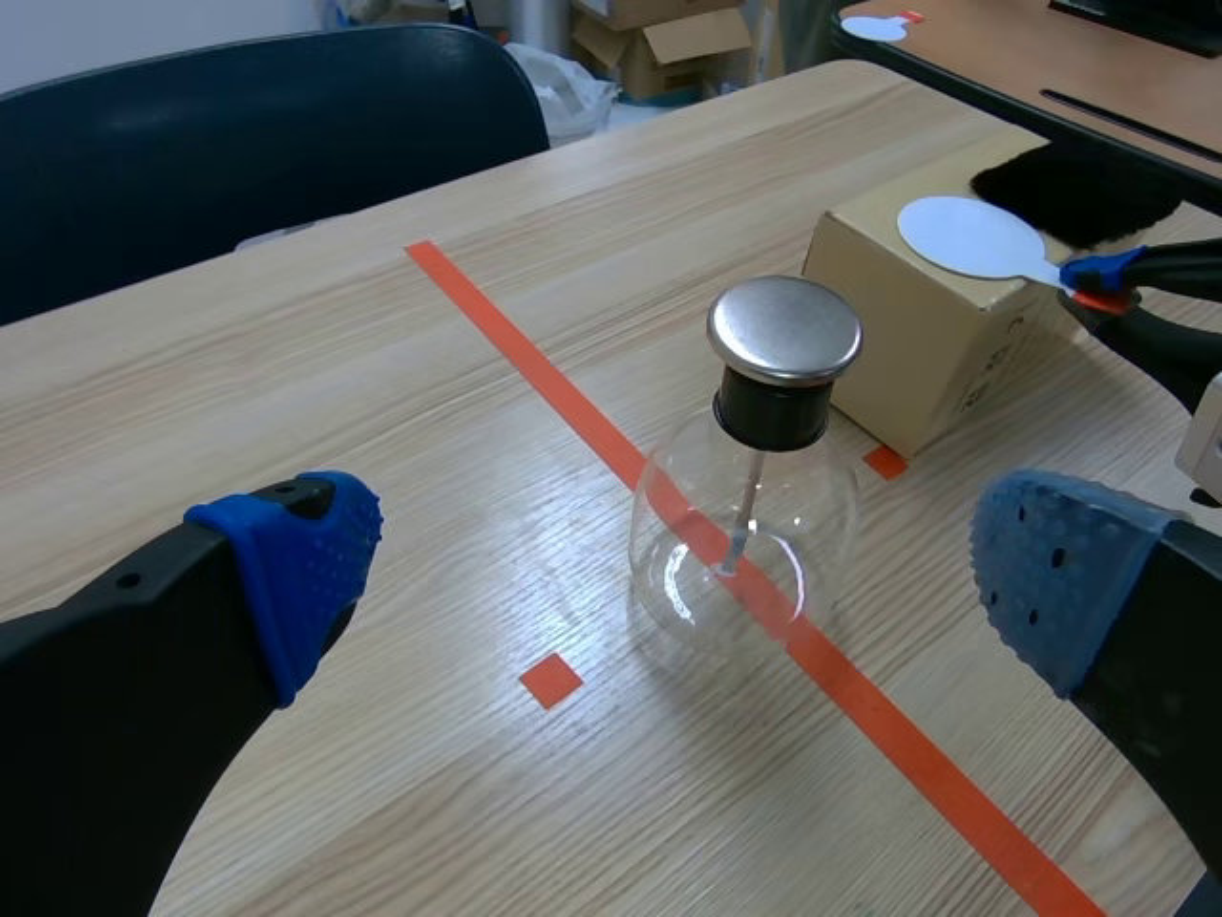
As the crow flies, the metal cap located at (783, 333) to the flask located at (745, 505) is 66 mm.
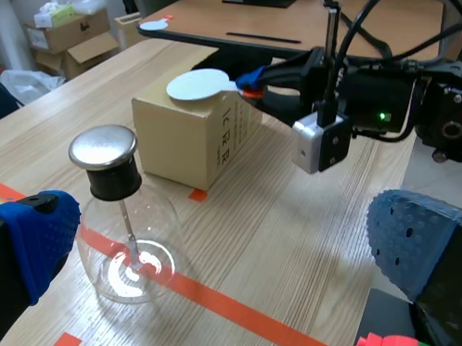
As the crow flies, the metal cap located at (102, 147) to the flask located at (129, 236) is 76 mm.
